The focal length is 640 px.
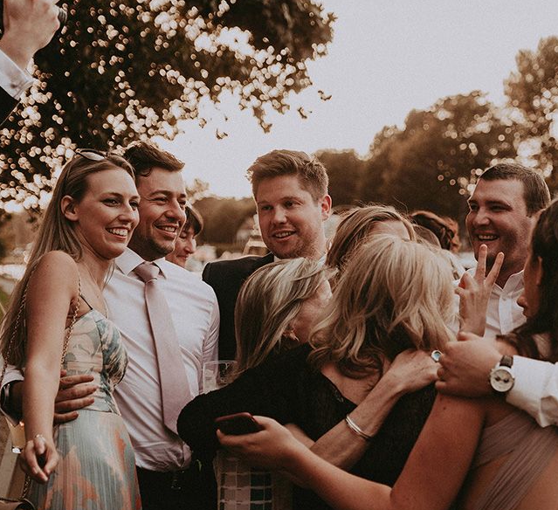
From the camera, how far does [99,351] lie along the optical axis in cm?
257

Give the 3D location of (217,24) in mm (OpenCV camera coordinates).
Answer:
(-606, -2280, 6298)

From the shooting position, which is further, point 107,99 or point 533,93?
point 533,93

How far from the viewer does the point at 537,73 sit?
32905 millimetres

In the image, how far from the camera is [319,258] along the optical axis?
424 centimetres

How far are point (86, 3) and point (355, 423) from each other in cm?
541

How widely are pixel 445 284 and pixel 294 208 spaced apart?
1960 millimetres

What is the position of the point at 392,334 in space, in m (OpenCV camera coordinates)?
(0.38, 0.26, 2.12)

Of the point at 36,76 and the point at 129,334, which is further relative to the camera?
the point at 36,76

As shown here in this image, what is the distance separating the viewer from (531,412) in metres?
1.68

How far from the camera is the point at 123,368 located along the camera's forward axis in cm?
269

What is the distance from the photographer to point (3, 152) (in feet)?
21.0

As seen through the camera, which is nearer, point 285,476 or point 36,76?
point 285,476

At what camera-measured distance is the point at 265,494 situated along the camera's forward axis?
218 cm

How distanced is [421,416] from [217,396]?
0.70 m

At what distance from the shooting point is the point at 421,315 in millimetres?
2124

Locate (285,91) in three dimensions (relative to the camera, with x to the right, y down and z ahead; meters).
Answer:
(0.06, -1.73, 6.73)

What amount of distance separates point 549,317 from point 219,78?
5.59 meters

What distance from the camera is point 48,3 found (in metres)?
2.11

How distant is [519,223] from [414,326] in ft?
7.37

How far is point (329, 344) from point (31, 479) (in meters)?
1.12

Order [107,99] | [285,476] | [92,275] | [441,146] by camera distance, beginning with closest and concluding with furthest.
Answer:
[285,476]
[92,275]
[107,99]
[441,146]

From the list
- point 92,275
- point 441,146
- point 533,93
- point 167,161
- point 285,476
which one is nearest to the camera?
point 285,476
